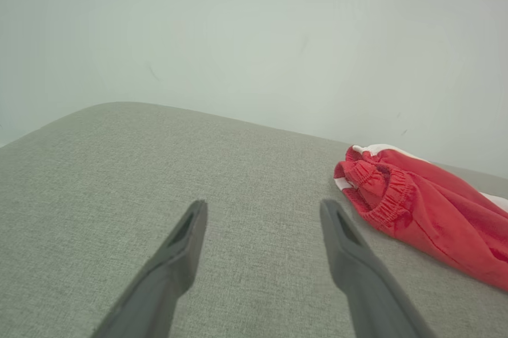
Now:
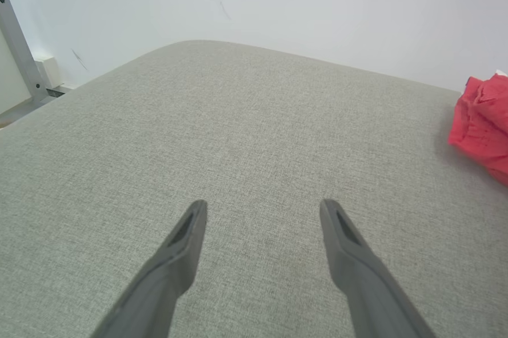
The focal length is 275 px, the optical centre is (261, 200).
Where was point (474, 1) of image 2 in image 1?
[370, 67]
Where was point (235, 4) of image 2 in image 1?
[160, 66]
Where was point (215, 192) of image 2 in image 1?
[122, 282]
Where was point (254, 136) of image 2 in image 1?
[168, 212]
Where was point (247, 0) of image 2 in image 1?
[171, 62]
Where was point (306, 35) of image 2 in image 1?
[230, 94]
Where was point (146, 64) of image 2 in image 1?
[57, 131]
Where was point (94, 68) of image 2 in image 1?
[8, 123]
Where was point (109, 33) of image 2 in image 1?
[26, 89]
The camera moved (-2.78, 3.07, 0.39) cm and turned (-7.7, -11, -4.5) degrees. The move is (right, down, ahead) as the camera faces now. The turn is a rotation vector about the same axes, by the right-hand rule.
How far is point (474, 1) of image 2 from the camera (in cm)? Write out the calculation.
Match in image 1: (370, 67)
Lens distortion: too large to triangulate
Depth ≈ 46.6 cm
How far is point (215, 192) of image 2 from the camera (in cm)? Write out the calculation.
Match in image 1: (122, 282)
Lens distortion: small
With the camera's turn undone = (122, 282) rotated by (7.7, 11, 4.5) degrees = (182, 231)
Shift in y = 231 − 192 = 39 px
Pixels from centre = 231 − 200 = 31 px
Depth = (focal length × move down − pixels from centre × move ahead) ÷ shift = (275 × 3.07 − 31 × 0.39) ÷ 39 = (844.25 − 12.09) ÷ 39 = 832.16 ÷ 39 = 21.3 cm
